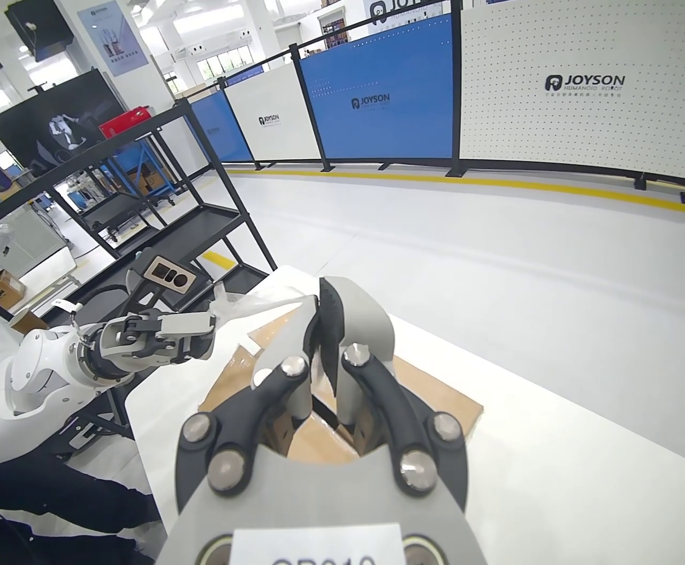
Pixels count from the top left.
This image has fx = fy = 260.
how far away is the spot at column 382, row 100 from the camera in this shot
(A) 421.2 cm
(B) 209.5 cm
B
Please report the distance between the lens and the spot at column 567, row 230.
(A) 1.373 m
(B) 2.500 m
A
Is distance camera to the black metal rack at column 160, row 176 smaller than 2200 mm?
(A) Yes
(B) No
B
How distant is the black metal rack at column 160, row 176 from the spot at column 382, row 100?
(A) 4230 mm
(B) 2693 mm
B
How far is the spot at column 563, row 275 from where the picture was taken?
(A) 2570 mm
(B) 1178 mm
B
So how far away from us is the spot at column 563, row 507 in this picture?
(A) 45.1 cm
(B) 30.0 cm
B
